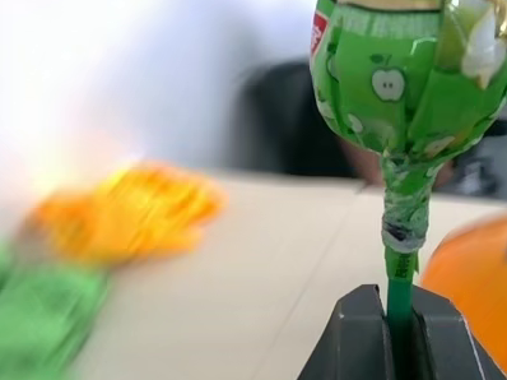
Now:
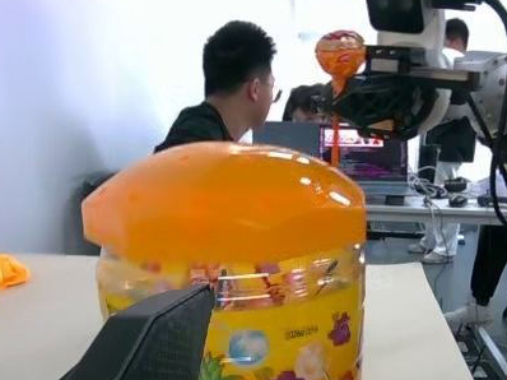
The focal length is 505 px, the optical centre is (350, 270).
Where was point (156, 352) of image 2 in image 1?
on the gripper
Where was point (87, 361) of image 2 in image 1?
on the gripper
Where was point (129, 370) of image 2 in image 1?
on the gripper
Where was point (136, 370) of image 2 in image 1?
on the gripper
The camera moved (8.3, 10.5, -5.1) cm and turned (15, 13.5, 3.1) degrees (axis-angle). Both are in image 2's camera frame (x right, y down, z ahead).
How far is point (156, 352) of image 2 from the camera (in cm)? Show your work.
Same point in image 1: it moves with the camera, so can't triangulate
Depth: about 7.2 cm
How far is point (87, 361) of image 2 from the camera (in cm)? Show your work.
Same point in image 1: it moves with the camera, so can't triangulate
Depth: about 6.6 cm
